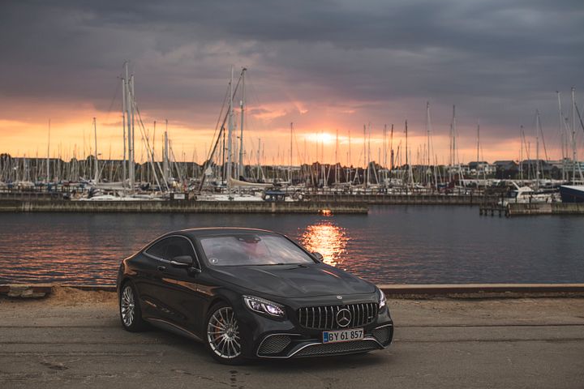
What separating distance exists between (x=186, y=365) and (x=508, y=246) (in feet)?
190

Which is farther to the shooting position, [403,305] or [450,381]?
[403,305]

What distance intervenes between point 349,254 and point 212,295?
149 feet

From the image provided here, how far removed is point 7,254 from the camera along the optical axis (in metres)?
50.3

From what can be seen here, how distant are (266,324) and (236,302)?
516 mm

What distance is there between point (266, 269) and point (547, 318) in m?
5.59

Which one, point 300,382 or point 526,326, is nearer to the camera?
point 300,382

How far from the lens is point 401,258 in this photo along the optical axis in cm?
5084

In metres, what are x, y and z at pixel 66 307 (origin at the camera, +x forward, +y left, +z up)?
(13.46, 4.15, -2.08)

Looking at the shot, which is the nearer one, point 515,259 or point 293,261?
point 293,261

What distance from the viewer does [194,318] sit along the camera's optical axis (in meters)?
9.73

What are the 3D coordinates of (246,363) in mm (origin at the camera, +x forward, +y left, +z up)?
(8934, 548, -2059)

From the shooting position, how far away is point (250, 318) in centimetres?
873

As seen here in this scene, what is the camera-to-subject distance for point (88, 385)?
7970mm

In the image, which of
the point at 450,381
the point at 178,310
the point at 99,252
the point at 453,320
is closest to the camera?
the point at 450,381

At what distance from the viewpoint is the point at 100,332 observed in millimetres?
11181

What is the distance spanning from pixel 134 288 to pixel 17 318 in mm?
2367

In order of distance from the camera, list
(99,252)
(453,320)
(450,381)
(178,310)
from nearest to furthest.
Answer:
(450,381) → (178,310) → (453,320) → (99,252)

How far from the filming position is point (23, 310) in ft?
43.2

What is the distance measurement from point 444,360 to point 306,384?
2.13 meters

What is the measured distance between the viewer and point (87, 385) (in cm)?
797

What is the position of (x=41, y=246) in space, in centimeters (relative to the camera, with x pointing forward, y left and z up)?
(5604, 1913, -400)

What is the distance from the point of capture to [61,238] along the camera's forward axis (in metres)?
64.7
